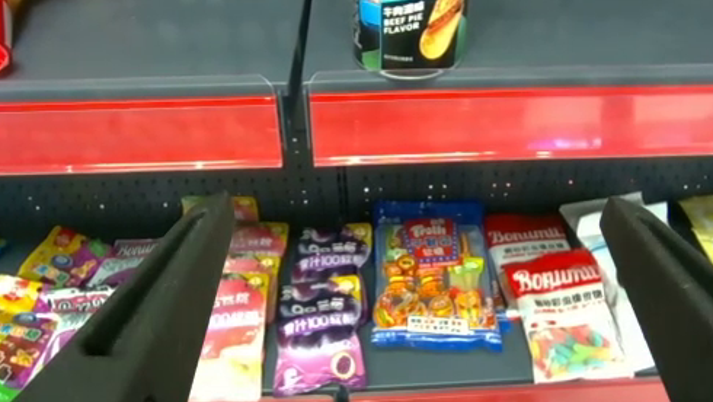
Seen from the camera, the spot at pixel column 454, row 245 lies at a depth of 65.6 cm.
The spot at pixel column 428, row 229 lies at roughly 67.4 cm from the camera.
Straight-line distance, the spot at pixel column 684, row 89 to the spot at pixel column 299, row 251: 52.4 cm.
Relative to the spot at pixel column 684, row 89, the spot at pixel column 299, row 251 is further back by 43.1 cm.
